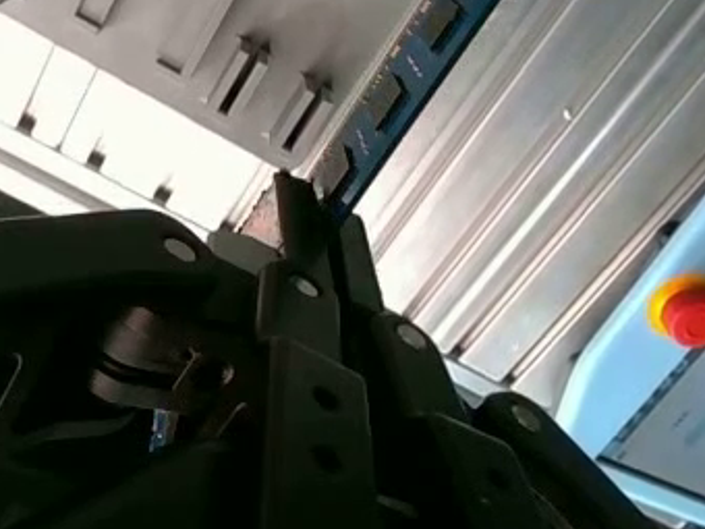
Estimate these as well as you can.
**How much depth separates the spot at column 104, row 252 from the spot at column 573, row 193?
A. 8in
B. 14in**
B

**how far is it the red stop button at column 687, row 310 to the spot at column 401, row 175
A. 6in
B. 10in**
A

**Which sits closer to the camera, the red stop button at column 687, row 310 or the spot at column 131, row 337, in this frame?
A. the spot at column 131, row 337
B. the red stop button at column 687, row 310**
A

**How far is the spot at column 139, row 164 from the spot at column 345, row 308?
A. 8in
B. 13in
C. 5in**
B

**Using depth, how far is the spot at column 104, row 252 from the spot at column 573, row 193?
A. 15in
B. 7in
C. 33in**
A

